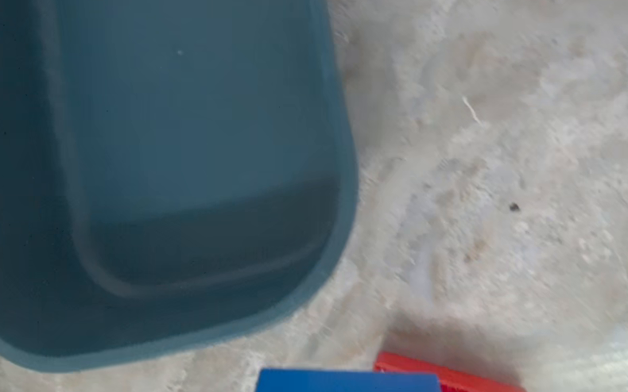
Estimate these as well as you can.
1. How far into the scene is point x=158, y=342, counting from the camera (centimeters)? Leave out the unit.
19.4
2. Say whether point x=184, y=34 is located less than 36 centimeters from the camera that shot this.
yes
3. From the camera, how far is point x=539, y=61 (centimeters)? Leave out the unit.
22.5
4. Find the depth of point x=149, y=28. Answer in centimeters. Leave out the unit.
26.5
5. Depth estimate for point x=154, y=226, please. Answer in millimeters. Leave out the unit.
263
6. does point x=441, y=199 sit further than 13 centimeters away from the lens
yes
